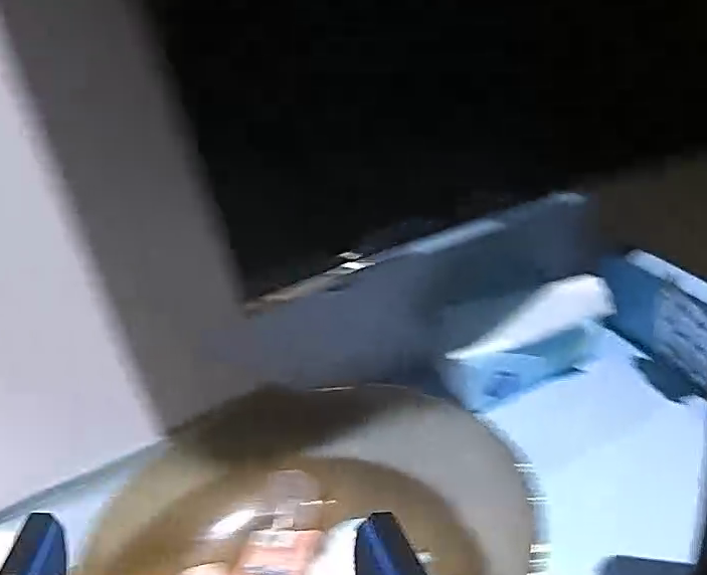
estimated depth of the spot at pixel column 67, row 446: 455 mm.
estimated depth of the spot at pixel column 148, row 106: 393 mm.
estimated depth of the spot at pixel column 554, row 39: 370 mm.
